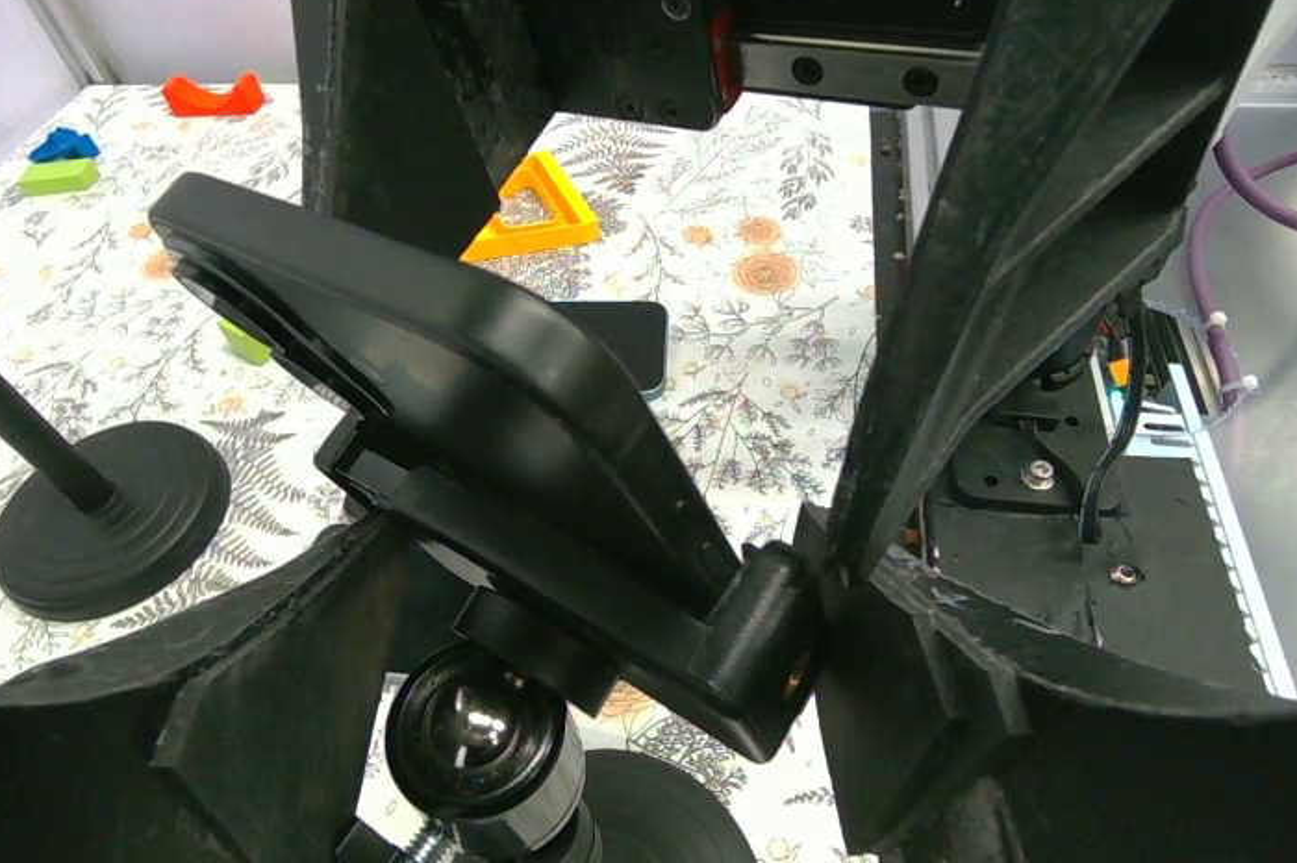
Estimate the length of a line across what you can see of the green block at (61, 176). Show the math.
Actual size ≈ 6.0 cm
Edges: (18, 182), (98, 172)
Apparent size = √((98 - 18)² + (182 - 172)²) = 81 px
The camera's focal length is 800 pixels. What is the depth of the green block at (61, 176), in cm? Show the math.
Depth = focal length · actual size / apparent size = 800 · 6.0 / 81 = 59.3 cm
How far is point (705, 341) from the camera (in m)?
0.450
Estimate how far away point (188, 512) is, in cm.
39.1
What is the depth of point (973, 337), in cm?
8.7
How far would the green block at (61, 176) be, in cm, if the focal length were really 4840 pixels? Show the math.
Depth = focal length · actual size / apparent size = 4840 · 6.0 / 81 = 358.5 cm
